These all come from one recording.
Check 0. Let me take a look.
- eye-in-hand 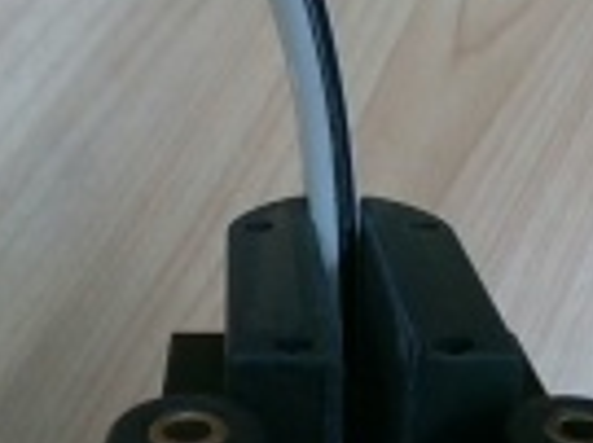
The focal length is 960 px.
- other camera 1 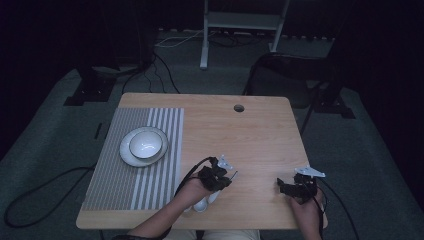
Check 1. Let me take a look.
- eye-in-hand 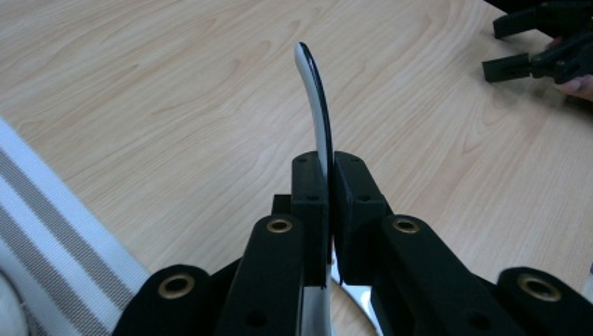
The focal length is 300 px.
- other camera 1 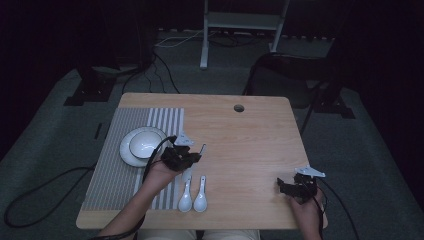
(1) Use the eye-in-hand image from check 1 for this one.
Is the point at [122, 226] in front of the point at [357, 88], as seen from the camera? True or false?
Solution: True.
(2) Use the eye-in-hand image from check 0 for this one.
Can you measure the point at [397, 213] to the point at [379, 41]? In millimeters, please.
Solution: About 84mm.
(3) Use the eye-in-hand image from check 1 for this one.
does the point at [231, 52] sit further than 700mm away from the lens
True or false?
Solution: False.
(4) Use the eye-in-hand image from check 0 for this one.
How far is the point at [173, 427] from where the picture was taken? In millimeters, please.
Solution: About 75mm.
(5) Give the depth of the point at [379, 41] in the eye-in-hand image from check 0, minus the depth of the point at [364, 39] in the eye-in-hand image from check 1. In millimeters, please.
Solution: -150mm.
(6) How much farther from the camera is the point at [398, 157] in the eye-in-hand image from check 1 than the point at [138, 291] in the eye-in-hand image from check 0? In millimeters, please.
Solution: 106mm.
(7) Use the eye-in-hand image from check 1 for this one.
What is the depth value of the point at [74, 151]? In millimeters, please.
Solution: About 239mm.
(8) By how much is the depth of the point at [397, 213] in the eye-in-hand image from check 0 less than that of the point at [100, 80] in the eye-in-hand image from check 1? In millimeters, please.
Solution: 162mm.
